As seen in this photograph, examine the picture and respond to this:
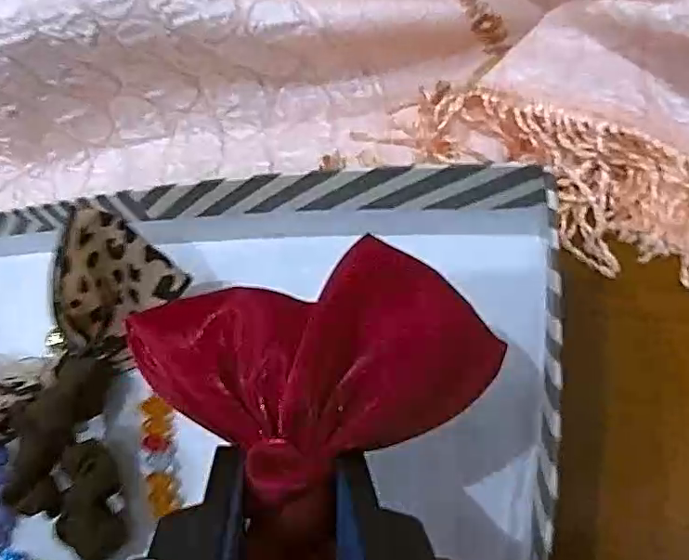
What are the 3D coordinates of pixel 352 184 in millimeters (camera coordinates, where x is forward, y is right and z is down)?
(174, 3, -30)

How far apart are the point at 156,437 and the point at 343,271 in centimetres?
10.3

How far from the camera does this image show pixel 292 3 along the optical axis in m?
0.195

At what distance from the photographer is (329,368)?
11.9 cm

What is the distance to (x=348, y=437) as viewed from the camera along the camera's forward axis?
4.46 inches

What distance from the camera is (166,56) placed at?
21.2cm

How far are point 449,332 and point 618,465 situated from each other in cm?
7.3

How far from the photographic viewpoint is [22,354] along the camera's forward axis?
0.230 metres

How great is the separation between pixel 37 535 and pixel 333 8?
23.6 centimetres

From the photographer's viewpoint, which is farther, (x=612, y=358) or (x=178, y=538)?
(x=612, y=358)

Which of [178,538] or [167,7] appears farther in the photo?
[167,7]

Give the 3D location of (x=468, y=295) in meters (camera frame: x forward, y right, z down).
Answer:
(0.177, 0.039, 0.005)

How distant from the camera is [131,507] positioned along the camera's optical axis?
0.178 meters

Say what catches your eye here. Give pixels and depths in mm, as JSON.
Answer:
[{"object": "red bow", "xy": [317, 335], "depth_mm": 121}]

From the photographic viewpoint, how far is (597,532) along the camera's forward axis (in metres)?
0.137

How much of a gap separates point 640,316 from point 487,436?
0.063 meters

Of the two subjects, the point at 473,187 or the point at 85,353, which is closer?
the point at 473,187

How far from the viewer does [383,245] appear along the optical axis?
13.1 cm
